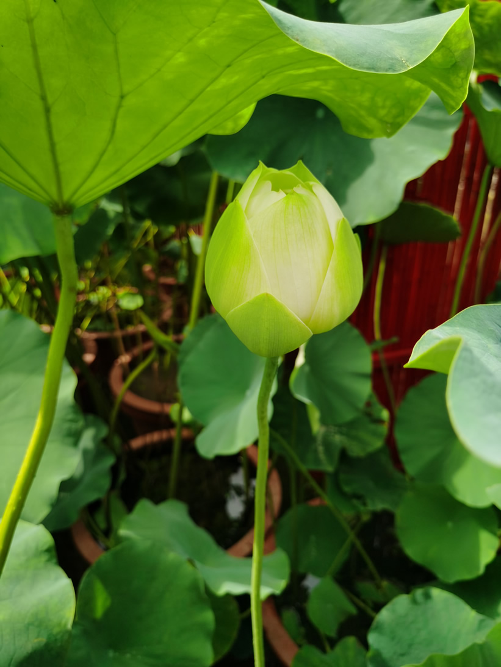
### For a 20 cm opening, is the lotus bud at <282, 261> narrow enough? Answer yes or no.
yes

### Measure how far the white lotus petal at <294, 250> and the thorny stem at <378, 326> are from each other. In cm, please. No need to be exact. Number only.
62

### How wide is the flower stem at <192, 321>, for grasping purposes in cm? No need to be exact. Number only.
1

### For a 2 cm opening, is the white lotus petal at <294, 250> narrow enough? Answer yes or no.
no

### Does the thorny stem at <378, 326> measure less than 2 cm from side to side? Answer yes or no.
yes

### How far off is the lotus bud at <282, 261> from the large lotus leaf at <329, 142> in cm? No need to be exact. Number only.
35

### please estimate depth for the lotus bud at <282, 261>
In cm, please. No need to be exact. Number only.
34

